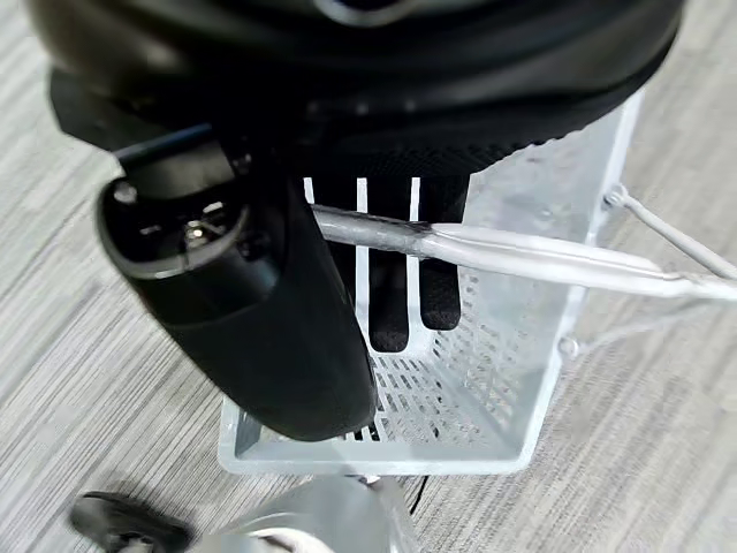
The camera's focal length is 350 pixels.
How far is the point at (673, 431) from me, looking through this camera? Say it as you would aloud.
Sixty-three centimetres.

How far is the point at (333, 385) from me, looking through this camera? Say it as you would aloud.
Seven centimetres.

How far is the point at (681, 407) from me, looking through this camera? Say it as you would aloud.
Sixty-four centimetres.

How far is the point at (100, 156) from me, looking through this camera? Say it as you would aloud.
Seventy-three centimetres.

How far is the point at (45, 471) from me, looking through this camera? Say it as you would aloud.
Sixty-one centimetres.

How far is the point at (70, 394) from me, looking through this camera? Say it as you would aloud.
Sixty-three centimetres.

